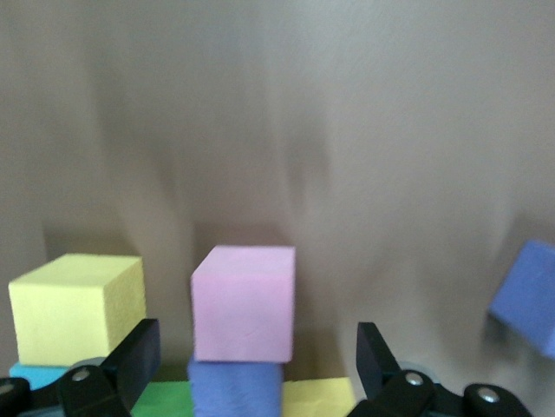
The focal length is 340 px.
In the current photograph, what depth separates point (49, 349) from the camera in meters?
0.222

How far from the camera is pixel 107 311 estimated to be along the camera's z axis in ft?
0.722

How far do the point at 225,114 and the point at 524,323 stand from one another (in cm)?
25.4

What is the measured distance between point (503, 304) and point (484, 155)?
113 mm

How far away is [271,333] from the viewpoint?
0.211m

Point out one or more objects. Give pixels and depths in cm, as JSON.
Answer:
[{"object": "yellow block", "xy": [76, 307], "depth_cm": 21.6}, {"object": "pink block", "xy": [244, 301], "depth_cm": 20.7}]

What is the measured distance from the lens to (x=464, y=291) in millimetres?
264

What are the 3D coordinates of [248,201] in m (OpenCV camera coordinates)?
(-0.024, -0.008, 0.257)

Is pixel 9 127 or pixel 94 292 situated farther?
pixel 9 127

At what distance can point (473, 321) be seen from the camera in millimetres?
268

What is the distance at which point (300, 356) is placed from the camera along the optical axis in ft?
0.919

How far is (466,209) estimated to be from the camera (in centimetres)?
25.1

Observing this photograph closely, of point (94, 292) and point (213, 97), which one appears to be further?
point (213, 97)

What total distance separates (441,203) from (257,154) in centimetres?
14.2

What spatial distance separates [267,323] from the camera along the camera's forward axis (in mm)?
210

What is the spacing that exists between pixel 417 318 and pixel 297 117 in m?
0.184

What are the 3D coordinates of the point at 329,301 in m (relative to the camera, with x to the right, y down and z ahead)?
(0.040, 0.072, 0.270)

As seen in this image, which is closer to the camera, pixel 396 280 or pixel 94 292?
pixel 94 292
